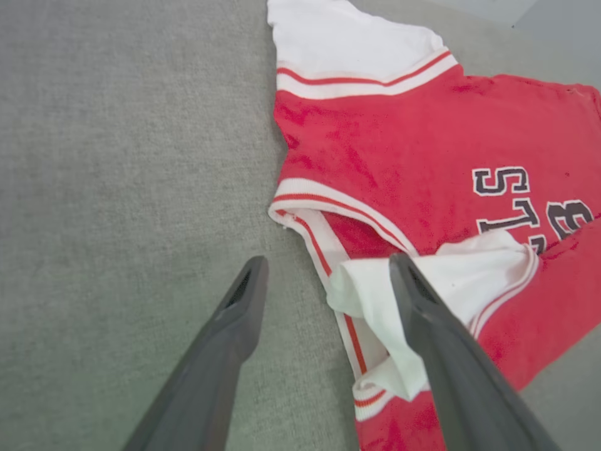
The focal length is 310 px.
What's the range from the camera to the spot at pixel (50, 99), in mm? roughly 168 millimetres
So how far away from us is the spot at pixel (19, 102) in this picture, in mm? roughly 163 millimetres
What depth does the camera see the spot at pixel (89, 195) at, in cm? roughly 15.6 centimetres
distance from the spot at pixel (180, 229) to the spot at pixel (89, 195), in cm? roughly 4.5 centimetres
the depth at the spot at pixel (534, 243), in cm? roughly 22.1 centimetres
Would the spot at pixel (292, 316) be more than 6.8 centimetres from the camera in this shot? yes
